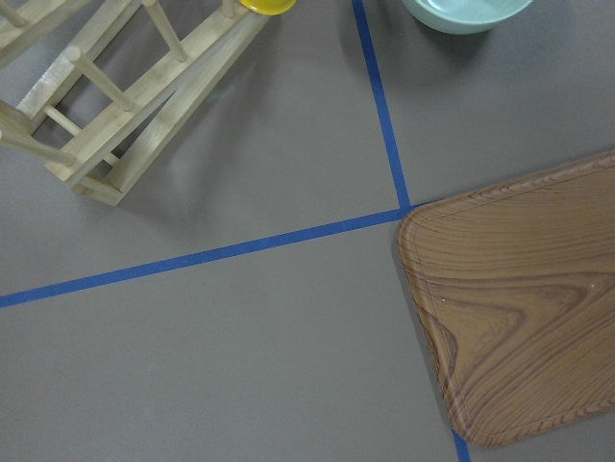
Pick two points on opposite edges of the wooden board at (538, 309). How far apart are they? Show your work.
Real size ~ 21.3 cm
Opposite edges: (502, 185), (571, 422)
Size in pixels = sqrt((571 - 502)**2 + (422 - 185)**2) = 247 px
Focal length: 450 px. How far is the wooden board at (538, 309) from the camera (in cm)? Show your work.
Depth = focal length * real size / size in pixels = 450 * 21.3 / 247 = 38.8 cm
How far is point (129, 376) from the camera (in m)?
0.40
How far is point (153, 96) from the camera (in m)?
0.33
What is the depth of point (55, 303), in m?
0.40
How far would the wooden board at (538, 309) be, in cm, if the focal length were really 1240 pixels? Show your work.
Depth = focal length * real size / size in pixels = 1240 * 21.3 / 247 = 106.9 cm
